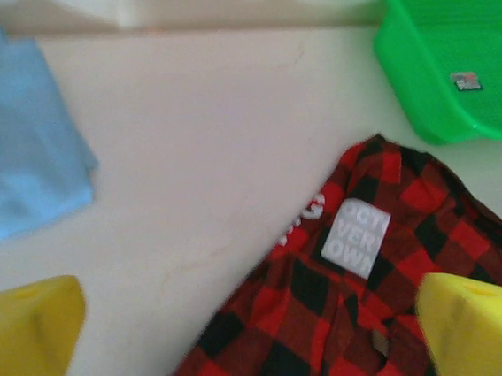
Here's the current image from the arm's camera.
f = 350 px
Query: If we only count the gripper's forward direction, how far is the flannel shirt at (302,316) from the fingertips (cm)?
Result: 13.1 centimetres
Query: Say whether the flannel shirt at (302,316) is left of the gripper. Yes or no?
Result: No
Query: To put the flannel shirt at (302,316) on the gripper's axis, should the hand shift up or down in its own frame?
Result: Down
